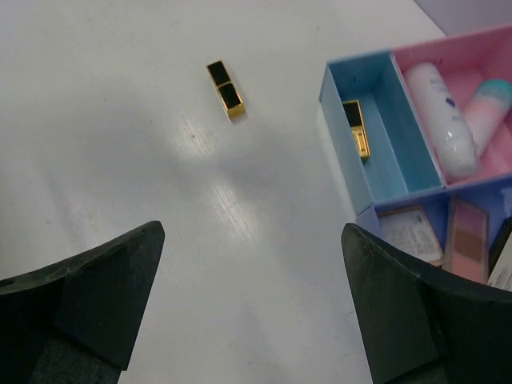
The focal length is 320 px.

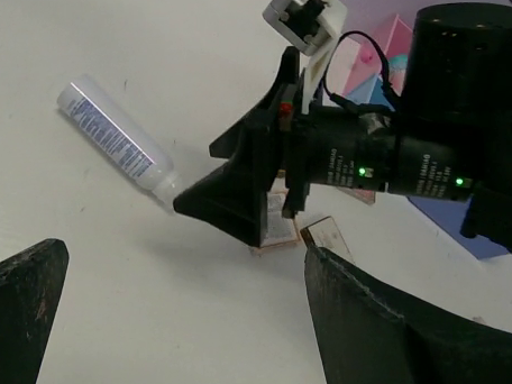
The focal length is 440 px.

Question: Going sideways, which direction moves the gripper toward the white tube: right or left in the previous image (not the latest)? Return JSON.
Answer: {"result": "right"}

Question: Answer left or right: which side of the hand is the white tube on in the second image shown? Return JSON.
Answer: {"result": "left"}

